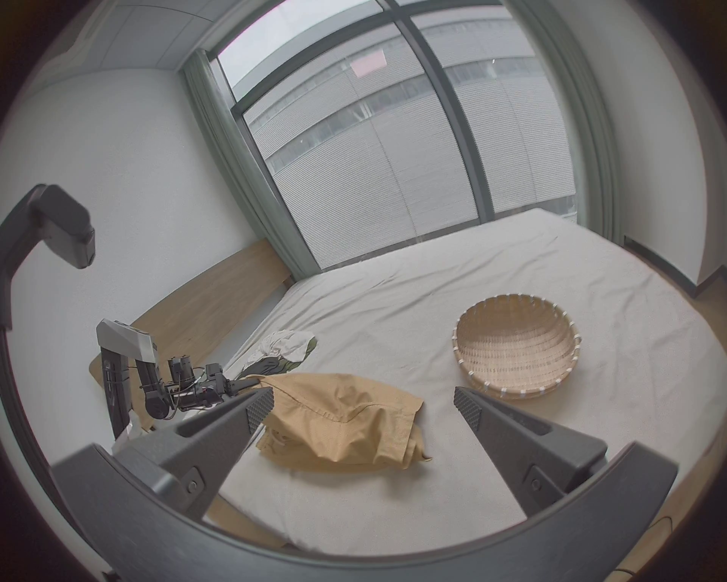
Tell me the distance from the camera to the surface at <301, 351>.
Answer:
The picture puts the surface at <301, 351> at a depth of 0.746 m.
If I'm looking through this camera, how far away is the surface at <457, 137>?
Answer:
The picture puts the surface at <457, 137> at a depth of 0.960 m.
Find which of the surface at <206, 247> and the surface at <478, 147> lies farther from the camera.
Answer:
Depth comparison of the surface at <206, 247> and the surface at <478, 147>: the farther is the surface at <206, 247>.
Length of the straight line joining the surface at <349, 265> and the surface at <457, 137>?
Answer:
The surface at <457, 137> lies at a distance from the surface at <349, 265> of about 1.159 m.
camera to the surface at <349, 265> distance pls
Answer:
The depth of the surface at <349, 265> is 1.489 m.
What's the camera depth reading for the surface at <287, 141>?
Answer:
The depth of the surface at <287, 141> is 1.232 m.
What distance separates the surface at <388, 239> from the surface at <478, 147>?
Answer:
The direct distance between the surface at <388, 239> and the surface at <478, 147> works out to 0.876 m.
